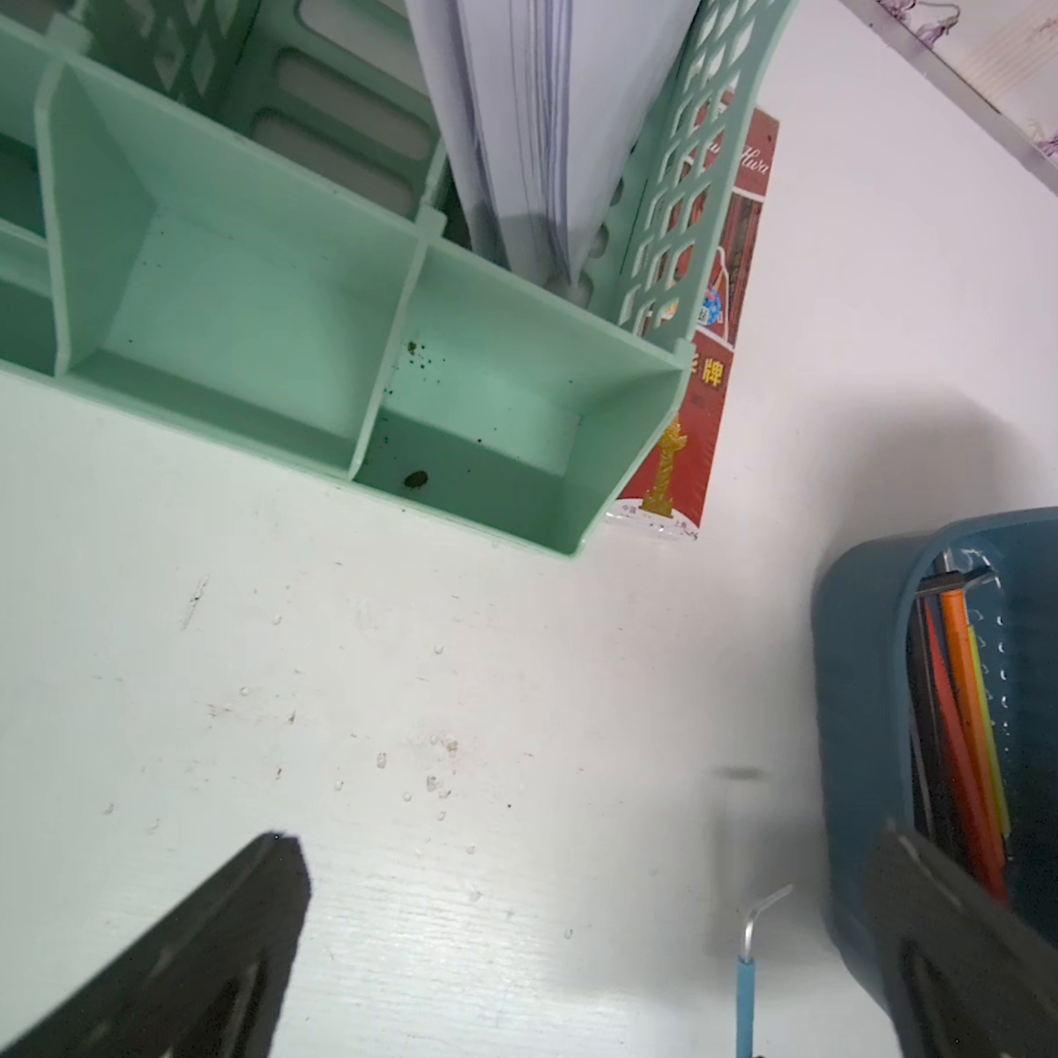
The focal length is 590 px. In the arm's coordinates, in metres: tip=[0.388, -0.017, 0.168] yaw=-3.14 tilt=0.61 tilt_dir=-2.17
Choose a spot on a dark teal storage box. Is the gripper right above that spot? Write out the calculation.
Dark teal storage box: at (1054, 614)
Going straight down, the gripper lands at: (443, 660)
Error right in the picture ≈ 0.324 m
Error up in the picture ≈ 0.007 m
Picture right, in the arm's axes = (cos(yaw), sin(yaw)) = (cos(-3.14), sin(-3.14)) = (-1.000, -0.002)
Picture up, in the arm's axes = (-sin(yaw), cos(yaw)) = (0.002, -1.000)
Move = error right × picture right + error up × picture up = 0.324 × (-1.000, -0.002) + 0.007 × (0.002, -1.000) = (-0.324, -0.008) m
New position = tip + move = (0.388, -0.017) + (-0.324, -0.008) = (0.064, -0.025) m
Length of the move = √((-0.324)² + (-0.008)²) = 0.324 m
Lined up (within 0.02 m)? 0.324 ≥ 0.02, so no
